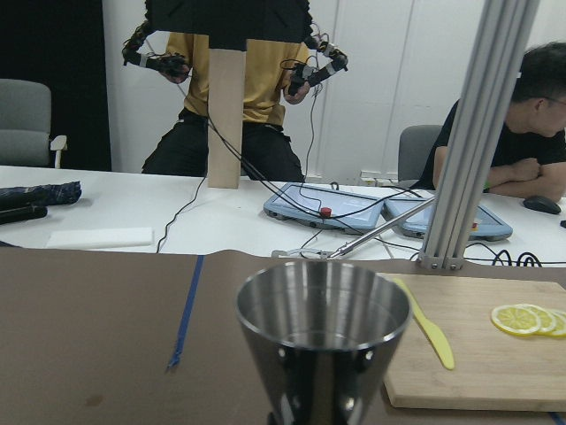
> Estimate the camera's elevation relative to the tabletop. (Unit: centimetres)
33.6 centimeters
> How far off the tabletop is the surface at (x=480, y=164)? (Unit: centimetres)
18.5 centimeters
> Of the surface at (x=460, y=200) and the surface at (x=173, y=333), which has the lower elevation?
the surface at (x=173, y=333)
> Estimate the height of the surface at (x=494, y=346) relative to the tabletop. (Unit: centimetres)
1.7 centimeters
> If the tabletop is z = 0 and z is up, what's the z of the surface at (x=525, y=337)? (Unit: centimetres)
1.7 centimeters
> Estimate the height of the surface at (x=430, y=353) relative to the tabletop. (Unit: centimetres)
1.8 centimeters
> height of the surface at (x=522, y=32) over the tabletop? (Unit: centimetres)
36.8 centimeters
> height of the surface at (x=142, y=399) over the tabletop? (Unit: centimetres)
0.0 centimeters
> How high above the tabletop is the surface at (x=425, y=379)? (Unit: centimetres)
1.7 centimeters
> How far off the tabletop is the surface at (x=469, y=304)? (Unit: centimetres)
1.8 centimeters
